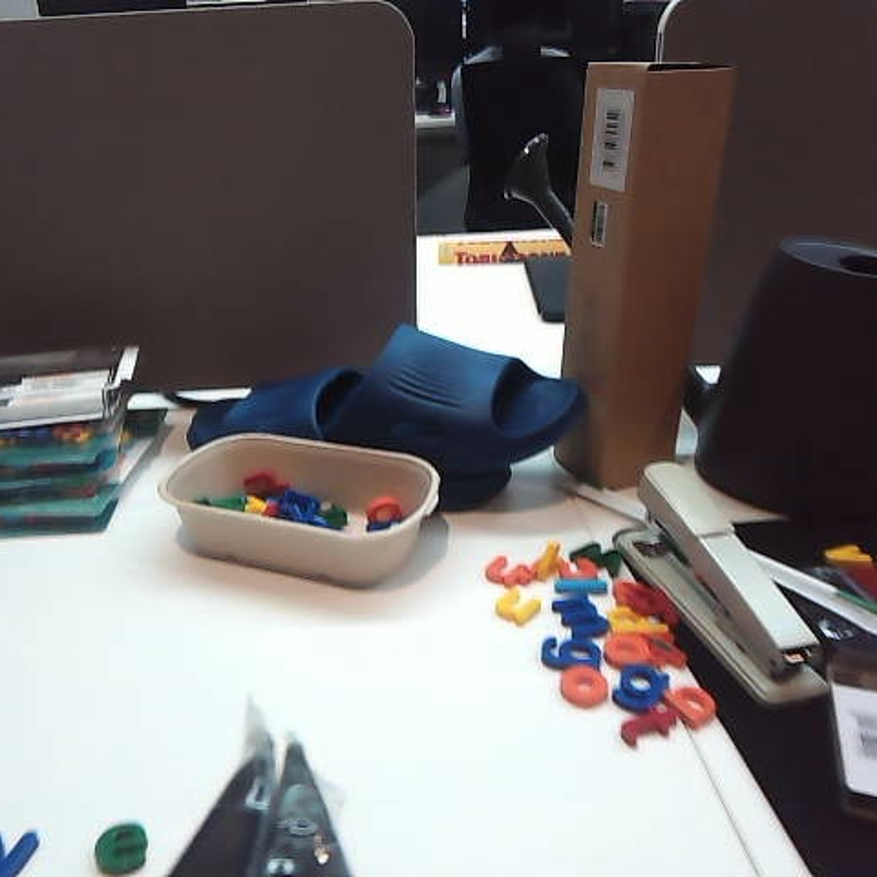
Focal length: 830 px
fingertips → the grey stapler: 43.5 centimeters.
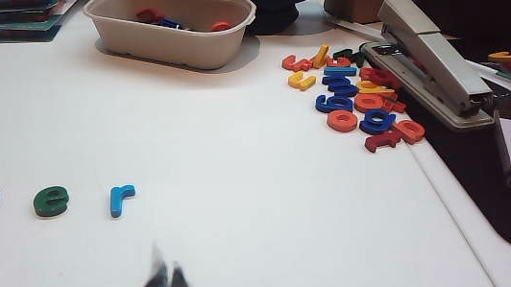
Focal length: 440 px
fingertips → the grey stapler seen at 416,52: 37.4 centimeters.
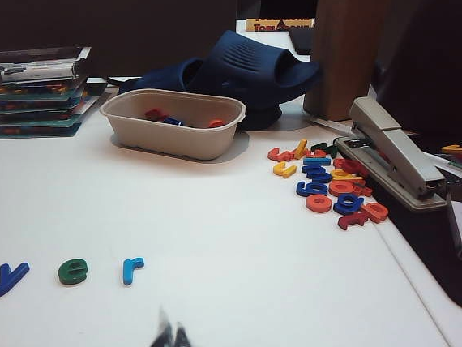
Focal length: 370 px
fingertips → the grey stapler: 37.3 centimeters.
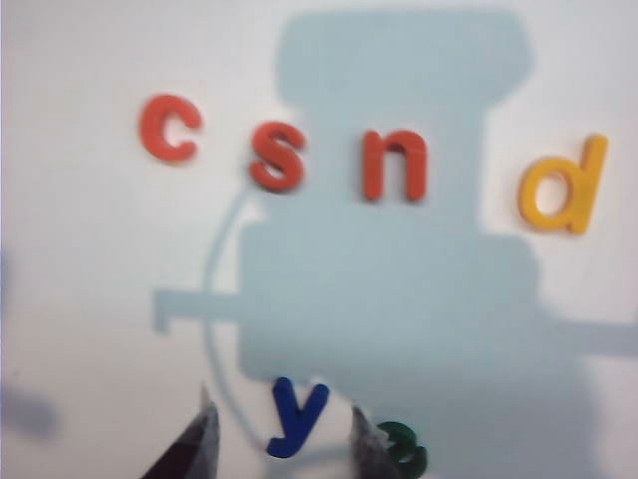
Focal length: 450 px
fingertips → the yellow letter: 12.0 centimeters.
